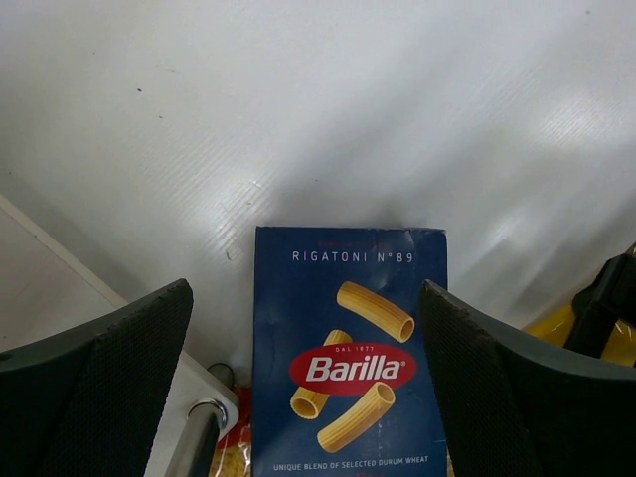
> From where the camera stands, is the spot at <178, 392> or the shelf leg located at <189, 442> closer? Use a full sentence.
The nearer to the camera, of the spot at <178, 392> and the shelf leg located at <189, 442>, is the shelf leg located at <189, 442>.
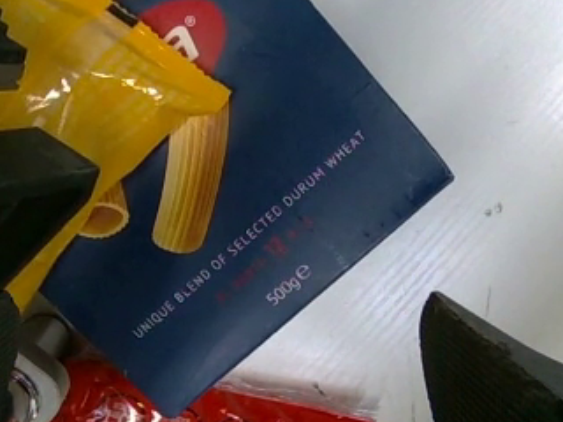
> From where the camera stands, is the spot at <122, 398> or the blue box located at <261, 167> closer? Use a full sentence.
The nearer to the camera, of the spot at <122, 398> and the blue box located at <261, 167>, is the blue box located at <261, 167>.
